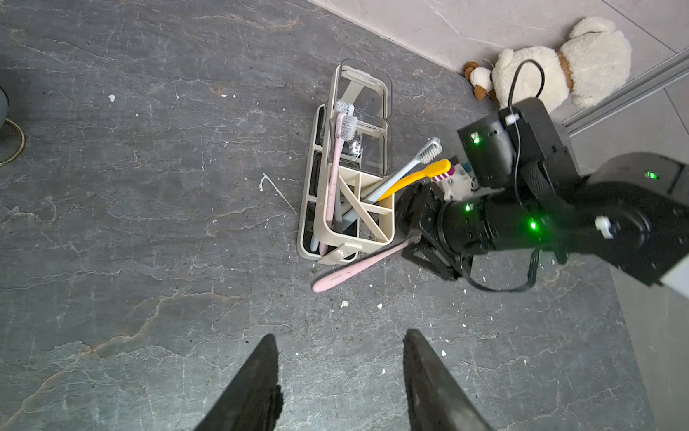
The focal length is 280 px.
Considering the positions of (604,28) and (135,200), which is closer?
(135,200)

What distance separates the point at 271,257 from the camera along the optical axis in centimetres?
35.1

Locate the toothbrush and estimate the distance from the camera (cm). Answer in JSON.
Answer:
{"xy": [358, 268], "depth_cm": 38.7}

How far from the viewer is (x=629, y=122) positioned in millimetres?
660

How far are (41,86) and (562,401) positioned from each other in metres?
0.819

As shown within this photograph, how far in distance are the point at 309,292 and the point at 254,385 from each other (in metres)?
0.280

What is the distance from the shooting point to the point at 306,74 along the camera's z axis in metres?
0.459

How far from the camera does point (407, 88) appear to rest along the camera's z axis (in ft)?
1.799

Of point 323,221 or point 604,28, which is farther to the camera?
point 604,28

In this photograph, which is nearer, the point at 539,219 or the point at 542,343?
the point at 539,219

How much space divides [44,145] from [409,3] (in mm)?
618

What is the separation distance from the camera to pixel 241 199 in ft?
1.171

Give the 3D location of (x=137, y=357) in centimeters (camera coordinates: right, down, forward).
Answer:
(-20.1, 12.8, 27.6)

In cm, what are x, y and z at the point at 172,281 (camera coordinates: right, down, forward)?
(-18.7, 6.6, 30.4)

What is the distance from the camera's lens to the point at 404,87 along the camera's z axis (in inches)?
21.48

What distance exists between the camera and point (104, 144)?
1.033ft

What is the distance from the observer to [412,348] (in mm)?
94

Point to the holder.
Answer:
(369,240)

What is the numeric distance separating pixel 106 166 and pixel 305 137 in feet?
0.807
